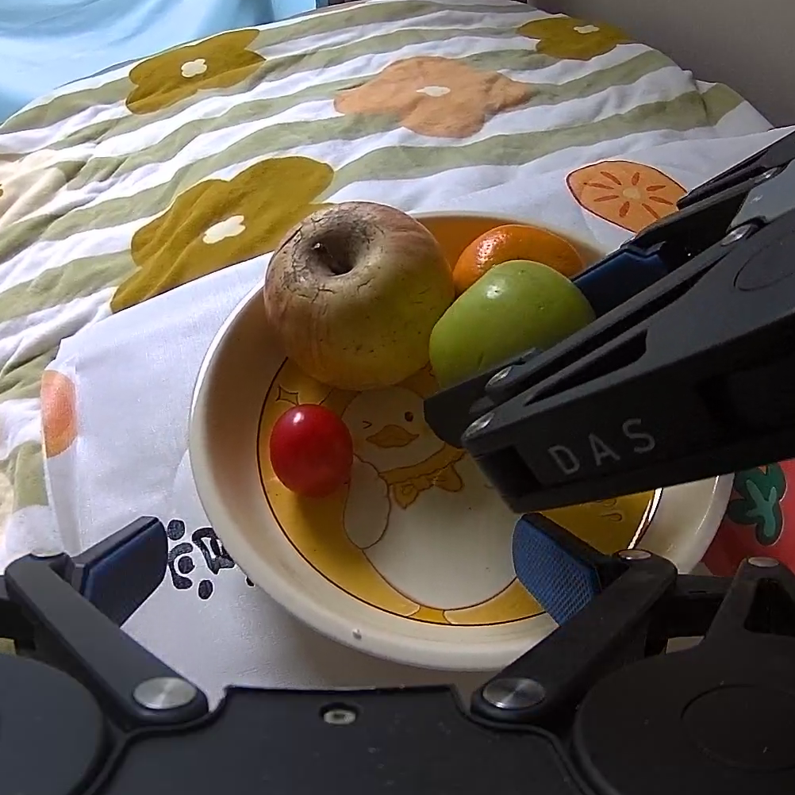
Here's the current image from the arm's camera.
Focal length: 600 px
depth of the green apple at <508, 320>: Roughly 0.162 m from the viewpoint.
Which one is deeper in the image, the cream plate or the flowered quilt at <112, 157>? Probably the flowered quilt.
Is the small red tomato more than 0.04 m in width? No
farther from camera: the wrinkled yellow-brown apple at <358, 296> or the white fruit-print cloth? The white fruit-print cloth is the more distant one.
